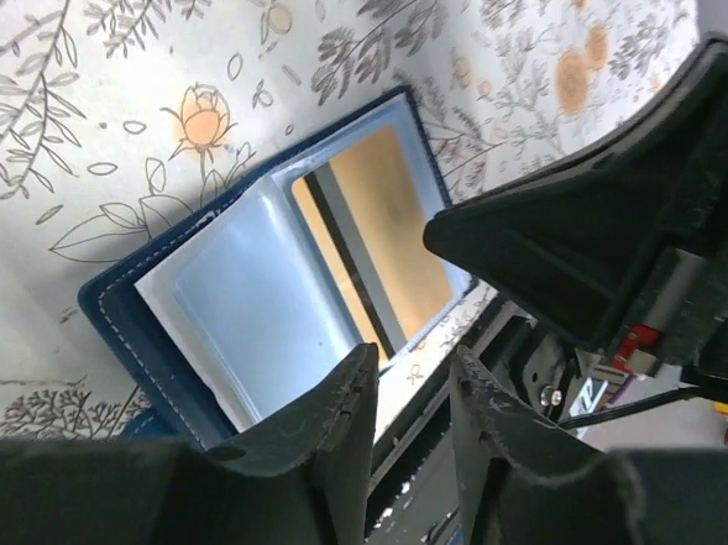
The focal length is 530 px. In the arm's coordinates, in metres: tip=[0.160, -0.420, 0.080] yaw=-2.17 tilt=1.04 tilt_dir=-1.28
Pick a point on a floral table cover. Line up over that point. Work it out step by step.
Floral table cover: at (94, 101)
Spot straight below the gripper: (292, 327)
Error right in the image ≈ -0.055 m
Error up in the image ≈ 0.070 m
Image right, in the arm's axes = (cos(yaw), sin(yaw)) = (cos(-2.17), sin(-2.17)) = (-0.564, -0.826)
Image up, in the arm's axes = (-sin(yaw), cos(yaw)) = (0.826, -0.564)
Move = error right × image right + error up × image up = -0.055 × (-0.564, -0.826) + 0.070 × (0.826, -0.564) = (0.089, 0.006) m
New position = tip + move = (0.160, -0.420) + (0.089, 0.006) = (0.249, -0.414) m
Distance to move = √(0.089² + 0.006²) = 0.089 m
Lined up already (within 0.02 m)? 0.089 ≥ 0.02, so no
